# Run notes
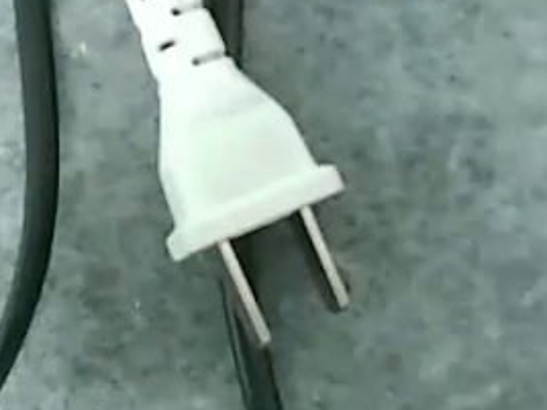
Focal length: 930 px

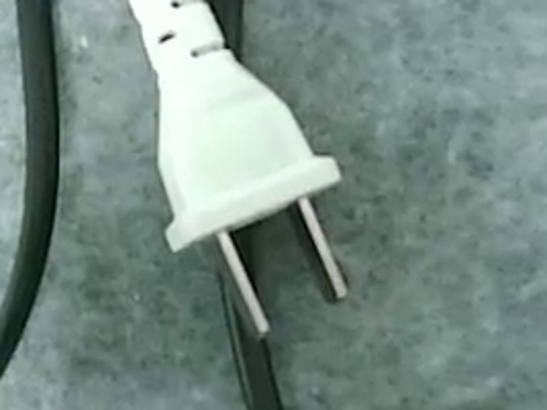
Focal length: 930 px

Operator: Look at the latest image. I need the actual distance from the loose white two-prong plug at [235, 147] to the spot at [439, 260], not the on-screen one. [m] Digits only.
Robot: 0.031
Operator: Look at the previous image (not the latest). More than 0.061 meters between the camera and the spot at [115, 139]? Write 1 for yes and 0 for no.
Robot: 1
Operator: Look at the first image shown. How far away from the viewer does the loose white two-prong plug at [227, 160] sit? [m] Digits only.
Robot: 0.106
